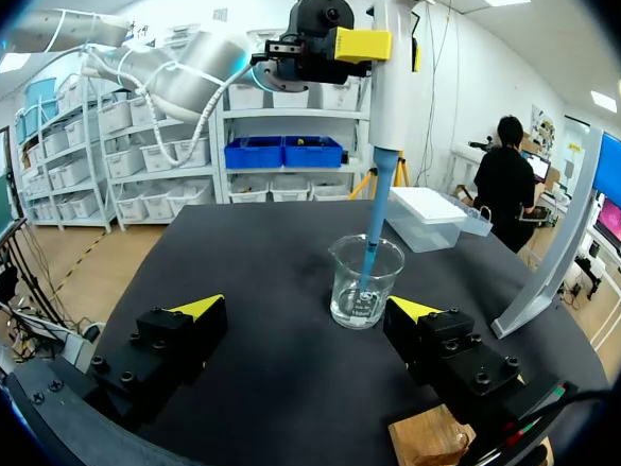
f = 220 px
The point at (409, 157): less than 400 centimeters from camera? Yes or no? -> Yes
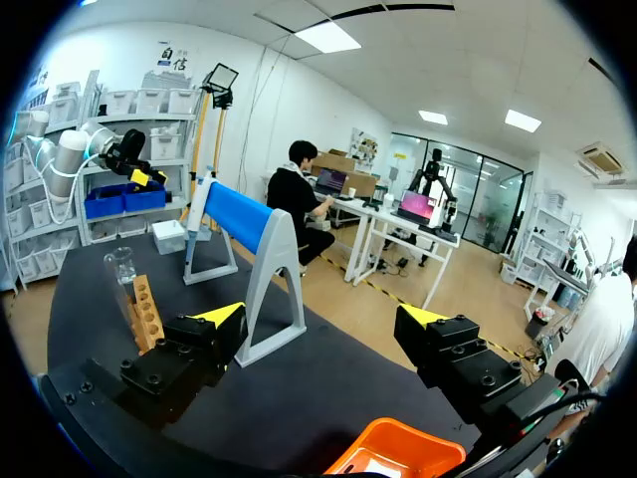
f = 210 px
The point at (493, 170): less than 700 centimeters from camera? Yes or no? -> Yes
